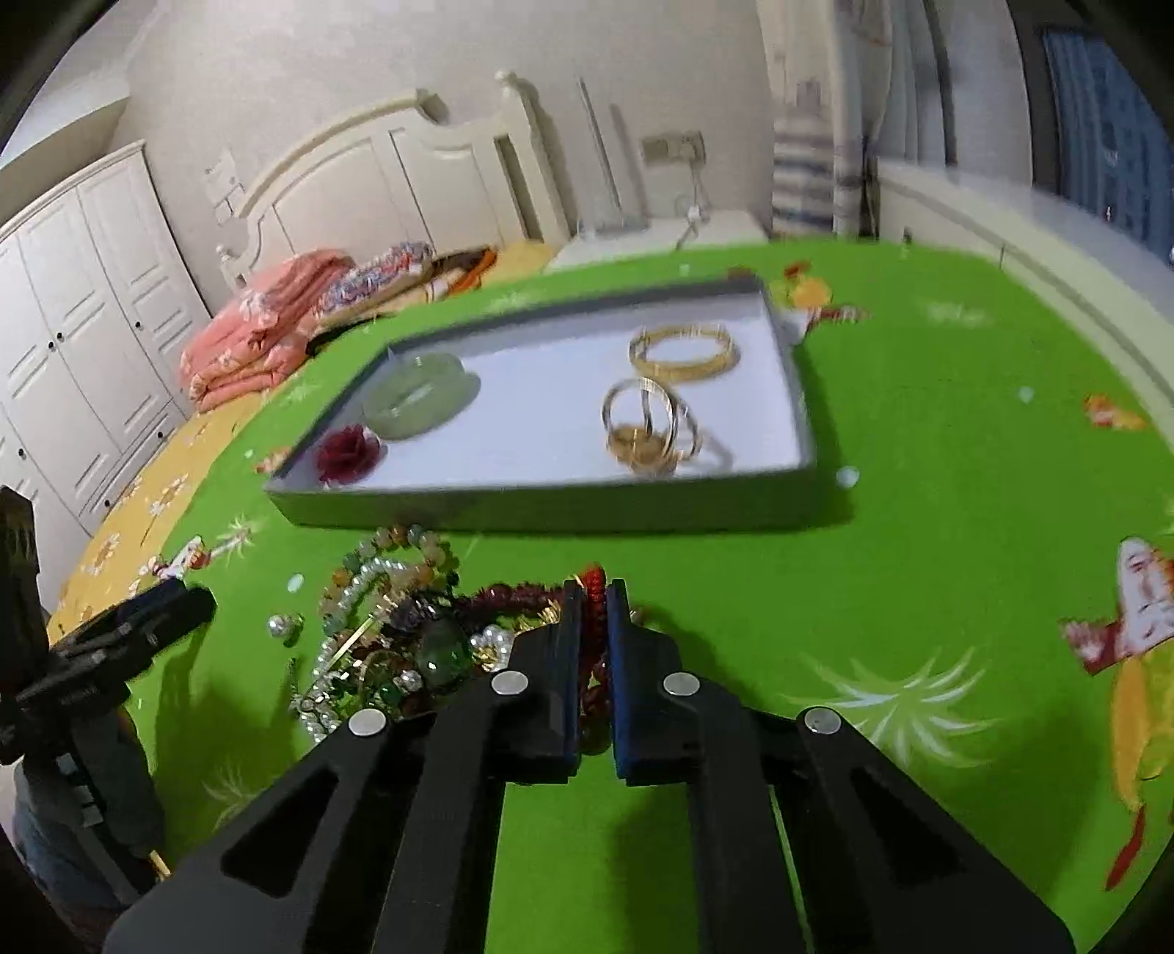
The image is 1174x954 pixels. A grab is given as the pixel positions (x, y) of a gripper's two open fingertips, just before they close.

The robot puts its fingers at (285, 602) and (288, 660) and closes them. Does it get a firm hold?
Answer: Yes

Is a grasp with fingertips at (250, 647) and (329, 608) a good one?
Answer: No

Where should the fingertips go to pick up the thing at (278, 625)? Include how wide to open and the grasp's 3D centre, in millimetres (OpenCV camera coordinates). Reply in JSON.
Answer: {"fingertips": [[285, 600], [288, 663]], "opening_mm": 43, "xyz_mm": [-152, 73, 181]}

